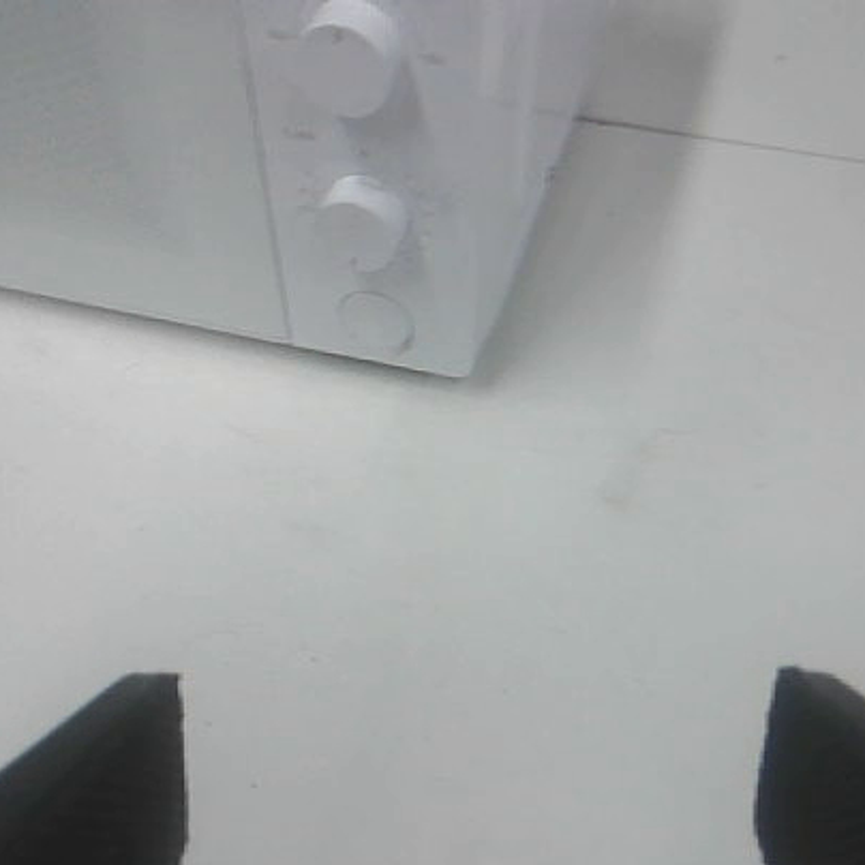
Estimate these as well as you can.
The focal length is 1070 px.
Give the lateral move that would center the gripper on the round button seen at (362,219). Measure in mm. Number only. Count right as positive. -36
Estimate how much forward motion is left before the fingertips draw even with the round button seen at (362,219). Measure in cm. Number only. 33.2
